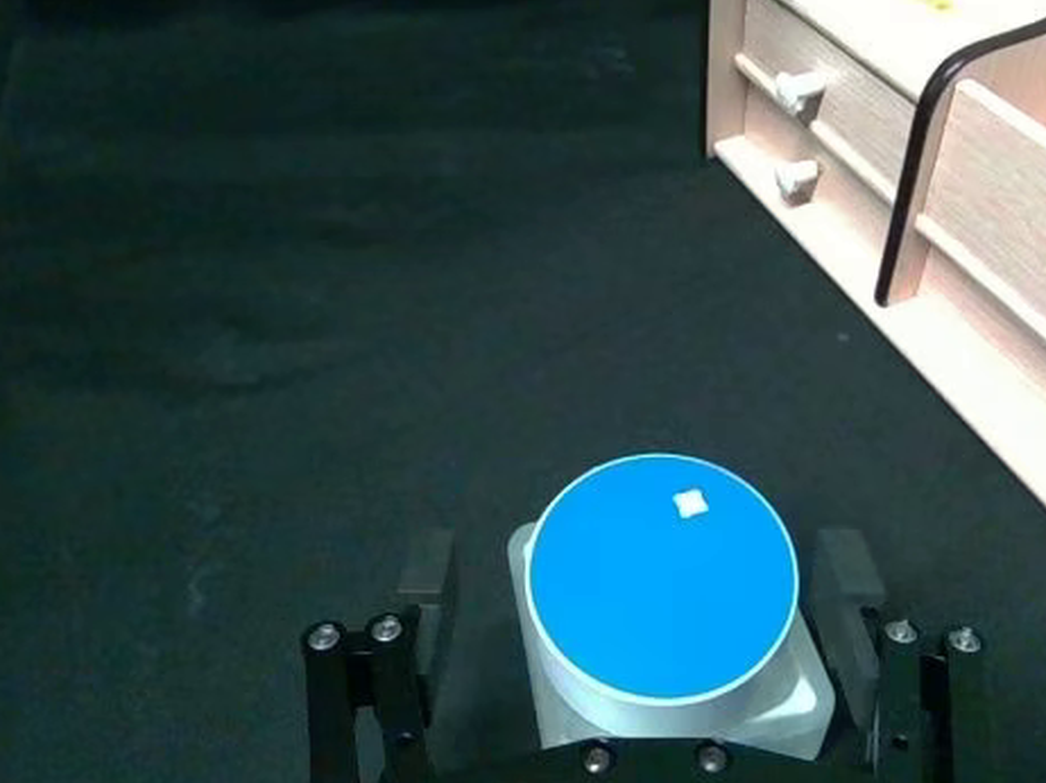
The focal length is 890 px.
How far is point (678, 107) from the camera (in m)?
0.40
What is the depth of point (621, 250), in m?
0.33
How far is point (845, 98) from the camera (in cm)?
28.5
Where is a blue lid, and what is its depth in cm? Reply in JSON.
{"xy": [662, 560], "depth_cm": 16.3}
